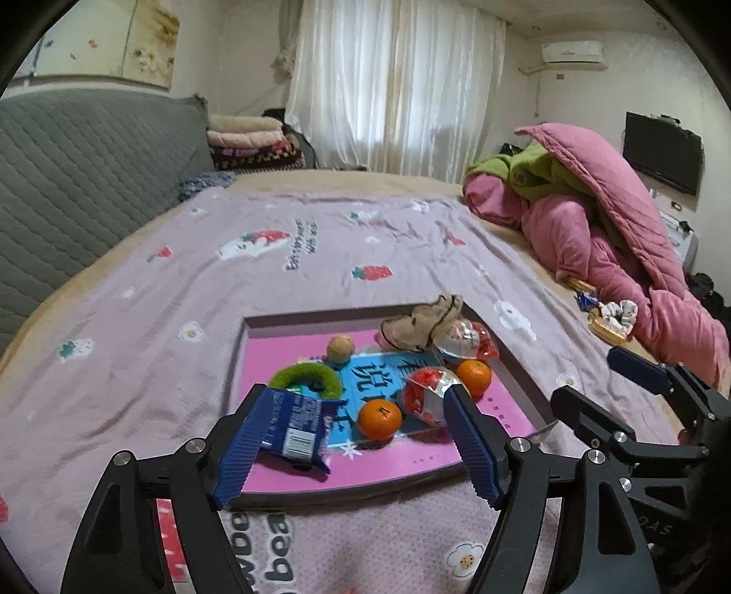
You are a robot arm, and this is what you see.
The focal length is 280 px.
For my lab report, what is the width of the walnut? Answer: 0.030 metres
Who is nearer to the camera, the lilac strawberry-print sheet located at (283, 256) or the walnut? Answer: the walnut
camera to the beige cloth pouch distance pls Answer: 0.300 metres
Depth check: which is nearer the camera, the shallow pink-lined box or the blue snack packet? Answer: the blue snack packet
